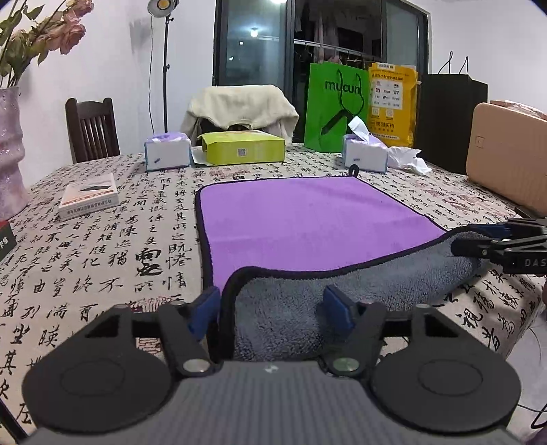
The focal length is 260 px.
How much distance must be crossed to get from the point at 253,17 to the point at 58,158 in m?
1.973

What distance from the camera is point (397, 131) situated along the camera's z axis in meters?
0.712

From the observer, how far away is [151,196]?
0.353 metres

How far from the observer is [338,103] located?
656 mm

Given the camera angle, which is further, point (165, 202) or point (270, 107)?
point (270, 107)

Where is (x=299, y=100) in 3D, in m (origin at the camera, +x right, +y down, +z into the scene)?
(0.355, -1.615, 2.952)

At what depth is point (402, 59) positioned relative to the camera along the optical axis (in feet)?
6.850

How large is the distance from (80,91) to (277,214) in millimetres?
1008

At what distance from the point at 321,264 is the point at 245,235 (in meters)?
0.082

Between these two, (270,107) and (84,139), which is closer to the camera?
(84,139)

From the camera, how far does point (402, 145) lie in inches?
28.51

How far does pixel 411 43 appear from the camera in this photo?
2006 mm

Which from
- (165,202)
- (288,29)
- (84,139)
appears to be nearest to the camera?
(165,202)

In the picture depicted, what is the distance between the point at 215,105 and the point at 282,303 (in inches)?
56.19

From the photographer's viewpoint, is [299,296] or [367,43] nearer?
[299,296]

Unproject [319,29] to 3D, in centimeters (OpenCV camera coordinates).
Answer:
(62.9, -264.6, 261.0)

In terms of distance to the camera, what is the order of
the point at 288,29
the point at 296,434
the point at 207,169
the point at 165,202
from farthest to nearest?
the point at 288,29 > the point at 207,169 > the point at 165,202 > the point at 296,434

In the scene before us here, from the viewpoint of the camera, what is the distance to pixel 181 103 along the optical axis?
1.664m

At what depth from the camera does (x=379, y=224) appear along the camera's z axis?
0.285m

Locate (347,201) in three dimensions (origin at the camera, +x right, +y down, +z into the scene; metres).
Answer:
(0.106, -0.037, 0.347)

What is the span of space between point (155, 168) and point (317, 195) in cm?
34.3

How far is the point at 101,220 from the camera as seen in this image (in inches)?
11.06

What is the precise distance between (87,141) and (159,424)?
3.519 ft
